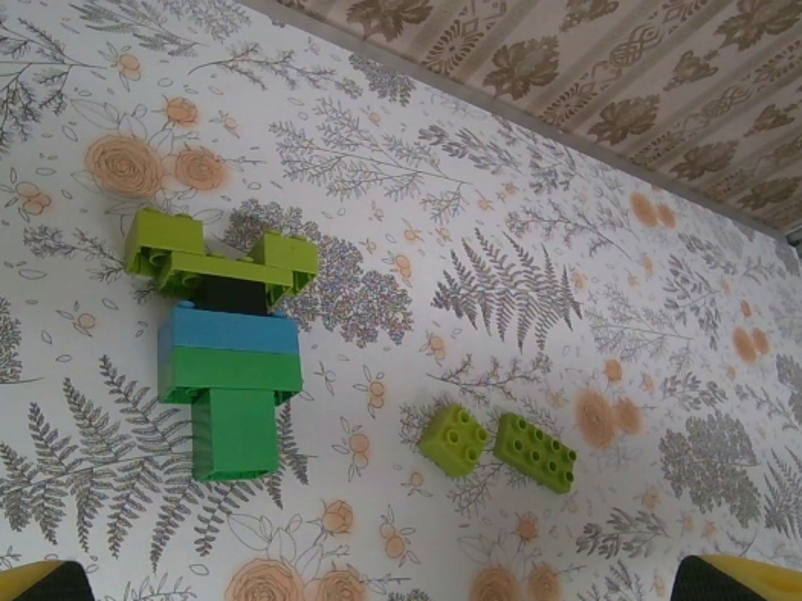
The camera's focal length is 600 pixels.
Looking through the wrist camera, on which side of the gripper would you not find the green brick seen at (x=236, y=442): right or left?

right

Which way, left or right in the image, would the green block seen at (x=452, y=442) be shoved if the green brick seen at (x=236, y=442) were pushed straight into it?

right

